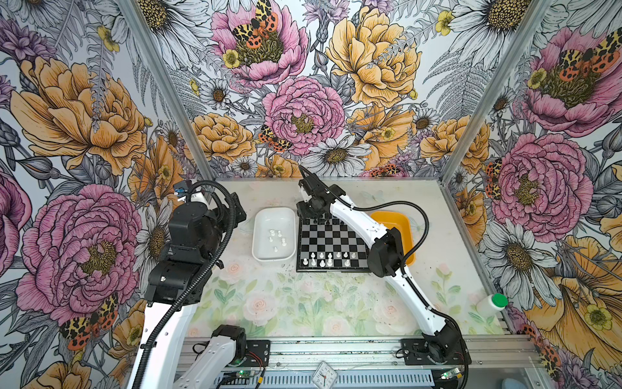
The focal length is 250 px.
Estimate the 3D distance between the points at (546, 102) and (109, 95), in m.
1.254
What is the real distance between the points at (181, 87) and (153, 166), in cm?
32.5
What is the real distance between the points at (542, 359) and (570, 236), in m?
0.387
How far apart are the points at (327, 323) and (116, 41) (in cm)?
105.3
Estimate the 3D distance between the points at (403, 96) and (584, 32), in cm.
48.6
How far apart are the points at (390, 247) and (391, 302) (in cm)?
27.3
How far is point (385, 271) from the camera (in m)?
0.674
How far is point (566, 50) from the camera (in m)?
0.676
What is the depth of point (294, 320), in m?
0.814
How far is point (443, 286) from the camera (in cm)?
89.0
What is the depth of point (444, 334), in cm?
65.8
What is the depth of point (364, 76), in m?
0.916
